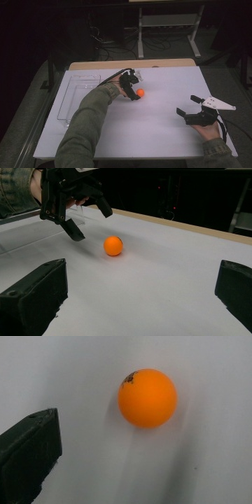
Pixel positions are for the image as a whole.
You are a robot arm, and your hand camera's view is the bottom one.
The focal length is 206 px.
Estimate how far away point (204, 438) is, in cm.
15.2
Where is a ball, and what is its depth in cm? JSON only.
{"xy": [147, 399], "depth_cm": 12.5}
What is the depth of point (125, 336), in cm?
17.7
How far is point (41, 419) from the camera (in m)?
0.08
